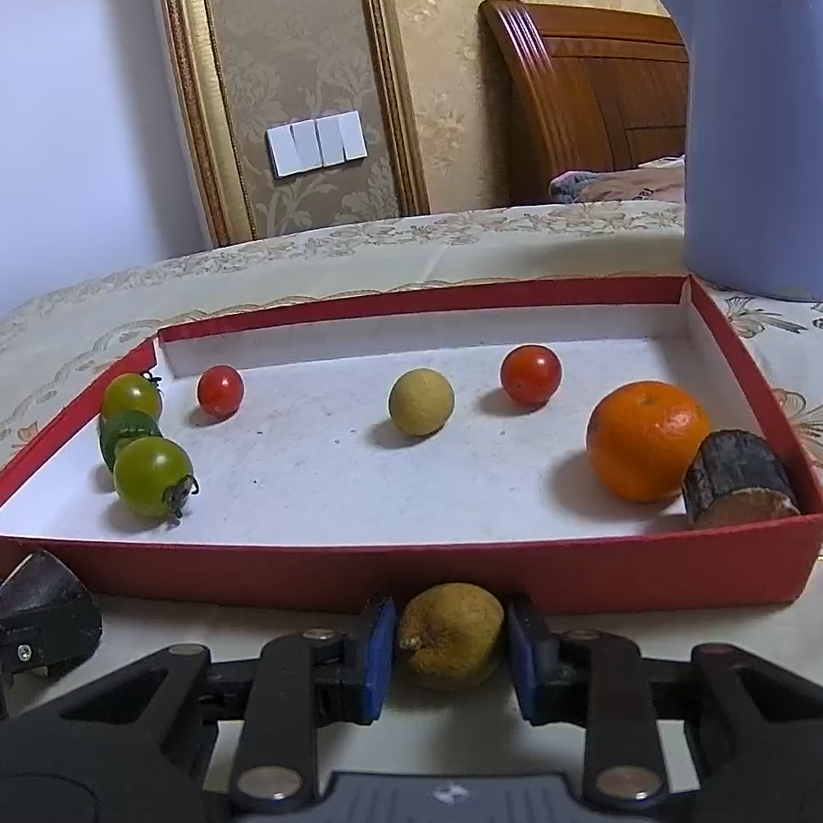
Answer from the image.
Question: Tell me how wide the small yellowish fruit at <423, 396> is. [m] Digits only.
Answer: 0.026

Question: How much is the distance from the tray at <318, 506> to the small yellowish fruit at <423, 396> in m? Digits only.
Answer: 0.061

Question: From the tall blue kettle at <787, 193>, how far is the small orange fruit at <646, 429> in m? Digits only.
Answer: 0.251

